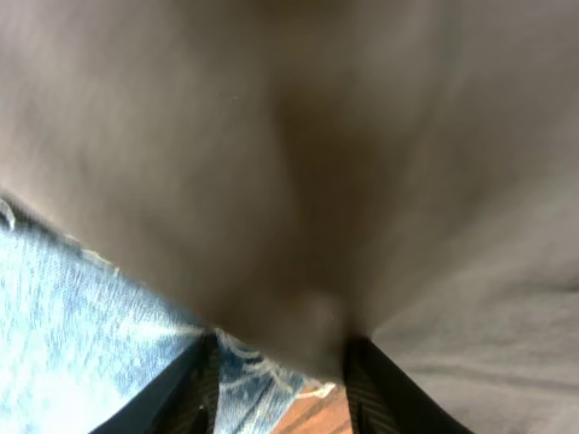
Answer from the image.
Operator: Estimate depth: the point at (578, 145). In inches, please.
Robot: Roughly 2.7in.
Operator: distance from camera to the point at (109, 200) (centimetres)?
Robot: Roughly 8.2cm.
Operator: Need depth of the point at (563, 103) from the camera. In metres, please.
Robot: Roughly 0.065m.
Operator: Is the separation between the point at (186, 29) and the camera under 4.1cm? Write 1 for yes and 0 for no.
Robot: 0
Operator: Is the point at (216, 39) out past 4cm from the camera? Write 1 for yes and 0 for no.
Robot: 1
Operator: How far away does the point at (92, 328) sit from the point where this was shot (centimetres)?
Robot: Roughly 10.3cm.
